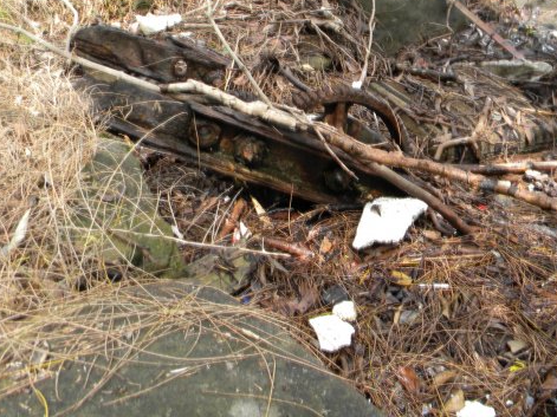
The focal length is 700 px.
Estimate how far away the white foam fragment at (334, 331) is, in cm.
279.7
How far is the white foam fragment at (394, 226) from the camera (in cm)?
327.3
